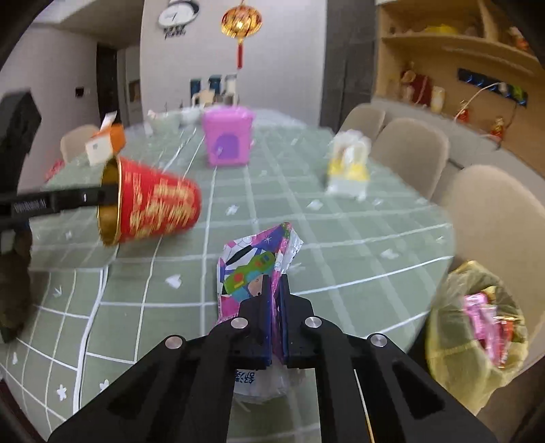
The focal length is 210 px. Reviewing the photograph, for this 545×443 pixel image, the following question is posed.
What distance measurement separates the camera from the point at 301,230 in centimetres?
21.0

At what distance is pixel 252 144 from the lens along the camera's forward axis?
443mm

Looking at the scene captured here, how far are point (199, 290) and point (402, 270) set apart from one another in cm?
17.9

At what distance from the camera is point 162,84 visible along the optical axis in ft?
4.715

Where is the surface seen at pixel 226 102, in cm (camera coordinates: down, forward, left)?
(-64.5, 91.6, 23.9)

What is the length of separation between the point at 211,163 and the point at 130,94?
439.7 centimetres

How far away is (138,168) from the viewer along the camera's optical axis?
4.97 inches

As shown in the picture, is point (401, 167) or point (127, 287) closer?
point (127, 287)

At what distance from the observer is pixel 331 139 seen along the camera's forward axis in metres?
0.543

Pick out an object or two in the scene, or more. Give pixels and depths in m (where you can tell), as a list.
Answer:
- yellow trash bag (473, 327)
- green checked tablecloth (341, 239): 0.203 m
- colourful cartoon-printed wrapper (252, 269): 0.140 m

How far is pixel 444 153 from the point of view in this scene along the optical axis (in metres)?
0.558

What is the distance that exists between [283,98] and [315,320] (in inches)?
85.24

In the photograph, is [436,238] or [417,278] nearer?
[417,278]

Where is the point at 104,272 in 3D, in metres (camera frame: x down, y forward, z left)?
(0.041, 0.148, 0.159)

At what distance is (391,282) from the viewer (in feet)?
0.520

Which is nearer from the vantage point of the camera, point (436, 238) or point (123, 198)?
point (123, 198)

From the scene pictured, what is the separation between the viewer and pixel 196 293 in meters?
0.146

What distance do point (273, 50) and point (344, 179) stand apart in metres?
2.005
